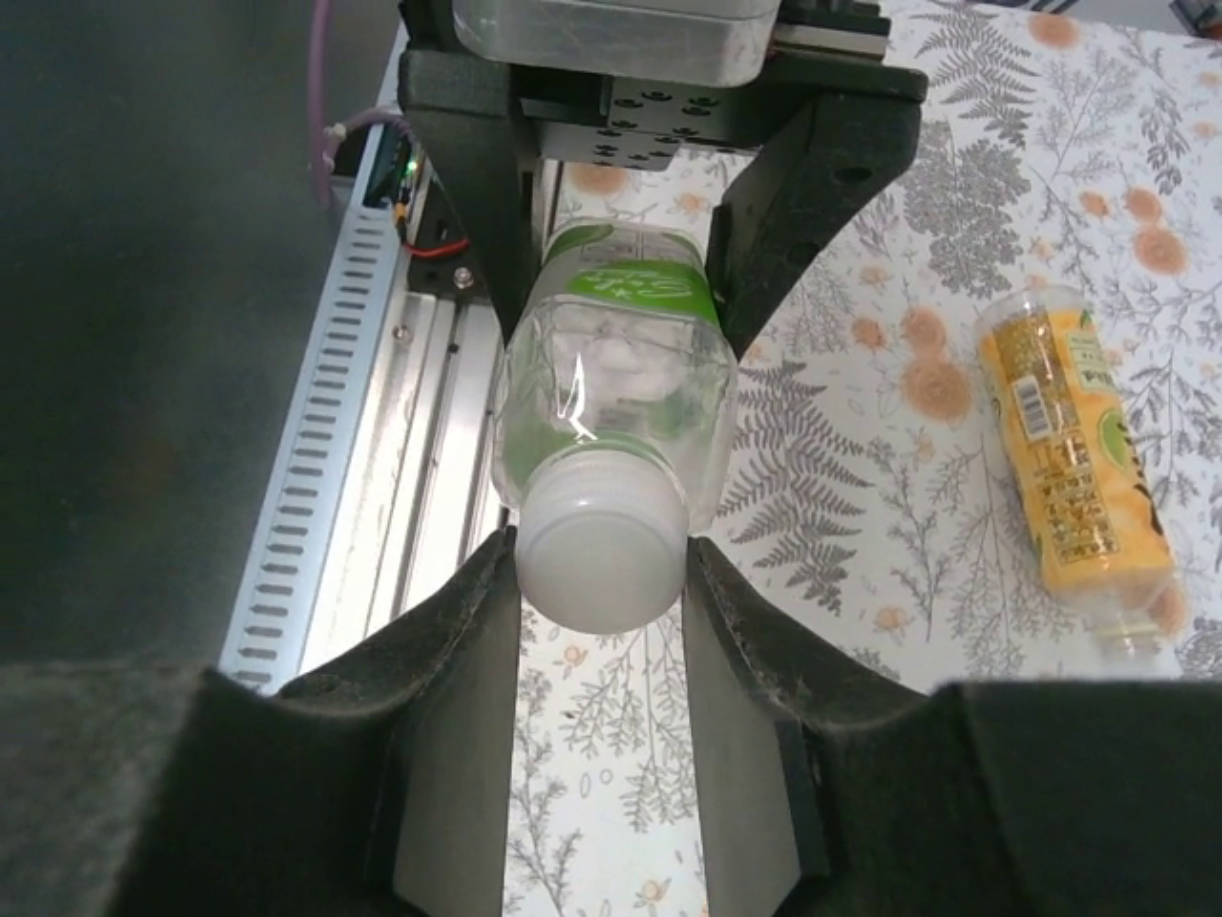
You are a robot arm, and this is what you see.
Horizontally in the camera view, the space between the yellow bottle @ (1074, 467) and the pale cap @ (602, 543) lies on which side of the yellow bottle @ (1074, 467), left or right? Answer in JSON.
Answer: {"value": "left"}
Would the yellow bottle @ (1074, 467) need a longer hook than the green-labelled bottle @ (615, 354) to pull it in to the camera? Answer in JSON.
Answer: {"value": "yes"}
In image pixel coordinates, with x growing rightward, does the yellow bottle @ (1074, 467) have a larger x value than the pale cap @ (602, 543)? Answer in JSON.
Answer: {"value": "yes"}
